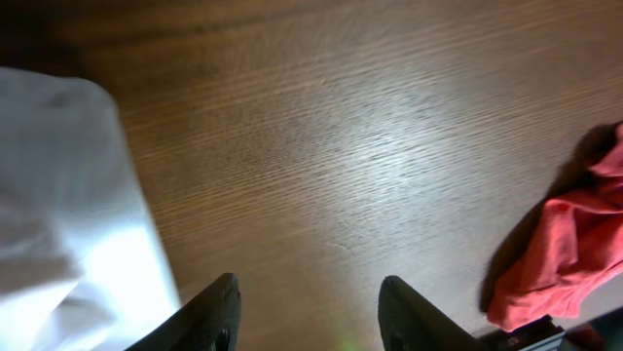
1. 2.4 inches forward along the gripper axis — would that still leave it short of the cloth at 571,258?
Yes.
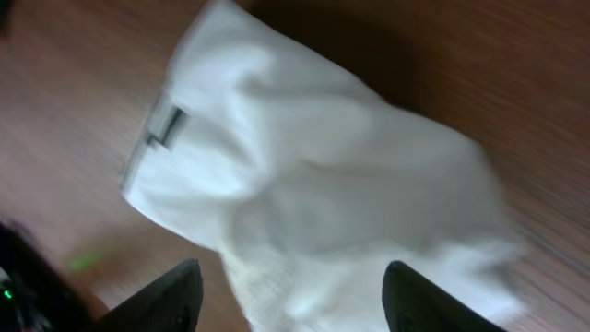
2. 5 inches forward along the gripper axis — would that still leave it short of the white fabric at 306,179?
No.
